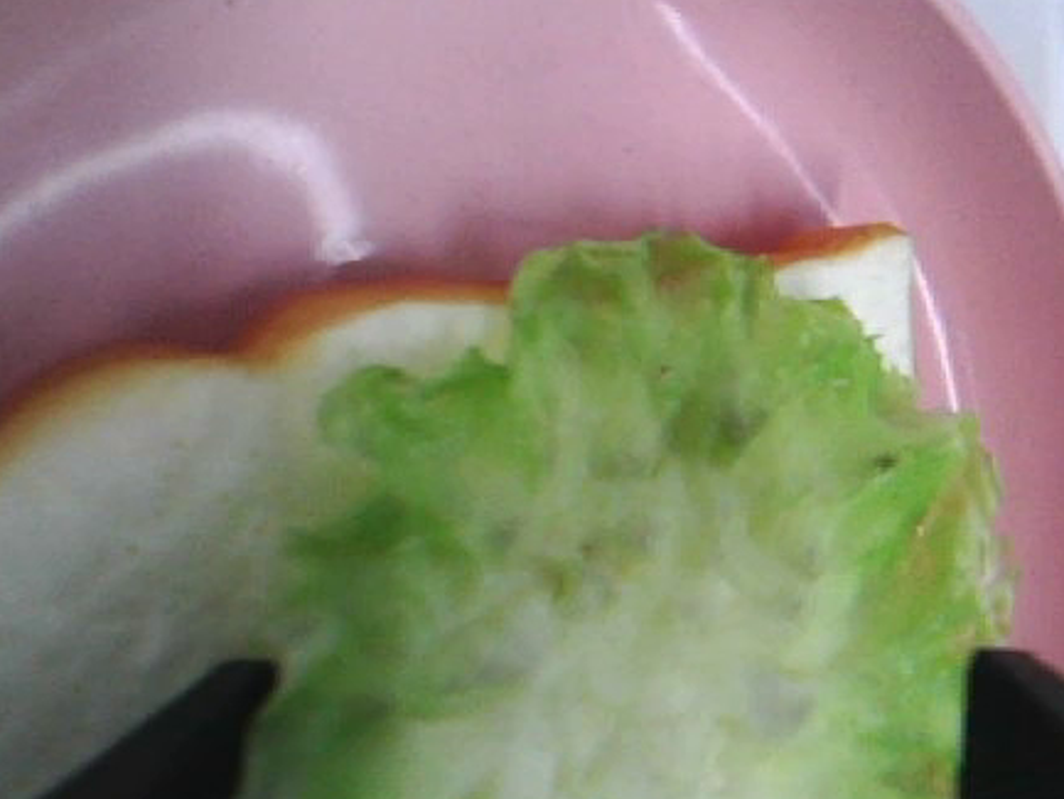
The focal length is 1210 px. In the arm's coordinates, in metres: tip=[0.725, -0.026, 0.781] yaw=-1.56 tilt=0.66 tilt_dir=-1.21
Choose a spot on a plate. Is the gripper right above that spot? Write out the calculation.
Plate: at (126, 109)
Going straight down, the gripper lands at: (580, 721)
Gap right in the image ~ -0.033 m
Gap up in the image ~ 0.061 m
Image right, in the arm's axes = (cos(yaw), sin(yaw)) = (cos(-1.56), sin(-1.56)) = (0.011, -1.000)
Image up, in the arm's axes = (-sin(yaw), cos(yaw)) = (1.000, 0.011)
Move = gap right * image right + gap up * image up = -0.033 * (0.011, -1.000) + 0.061 * (1.000, 0.011) = (0.061, 0.034) m
Goal = tip + move = (0.725, -0.026) + (0.061, 0.034) = (0.786, 0.008) m
Distance to move = sqrt(0.061**2 + 0.034**2) = 0.070 m
Lined up (within 0.02 m)? 0.070 >= 0.02, so no
